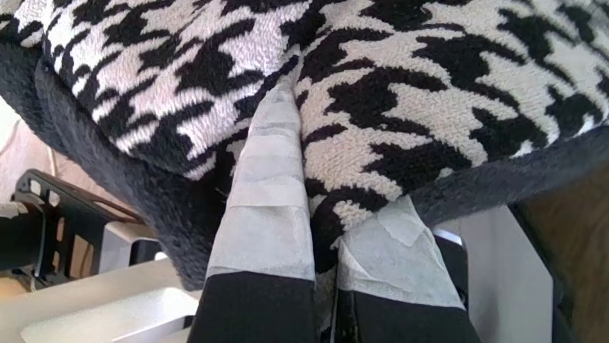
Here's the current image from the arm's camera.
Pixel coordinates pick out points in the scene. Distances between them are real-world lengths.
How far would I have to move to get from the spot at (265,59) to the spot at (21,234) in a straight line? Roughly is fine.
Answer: 71cm
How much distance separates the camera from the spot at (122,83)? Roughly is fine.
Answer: 16cm
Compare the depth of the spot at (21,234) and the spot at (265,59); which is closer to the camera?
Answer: The spot at (265,59)
